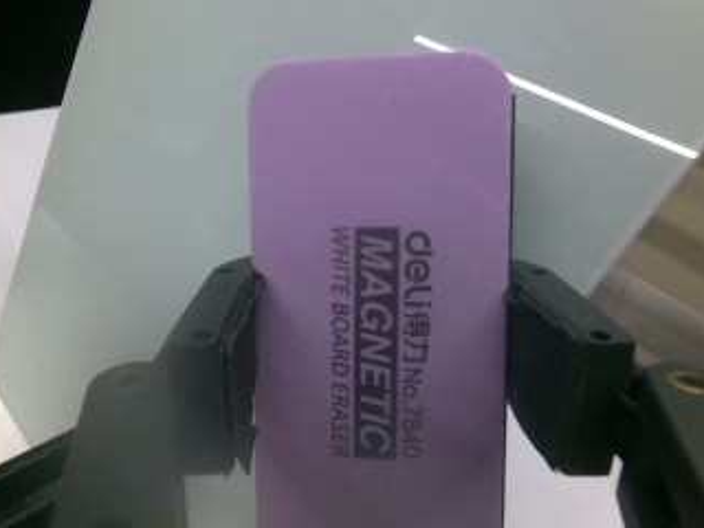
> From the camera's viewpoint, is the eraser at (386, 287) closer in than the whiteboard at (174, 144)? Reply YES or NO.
YES
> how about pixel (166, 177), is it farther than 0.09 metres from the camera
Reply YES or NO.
YES
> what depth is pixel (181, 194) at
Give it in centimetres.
17.3 centimetres
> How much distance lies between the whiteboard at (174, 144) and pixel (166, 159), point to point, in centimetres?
0.7 centimetres
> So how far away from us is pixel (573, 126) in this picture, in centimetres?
11.5 centimetres
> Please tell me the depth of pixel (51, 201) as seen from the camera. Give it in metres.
0.216 metres
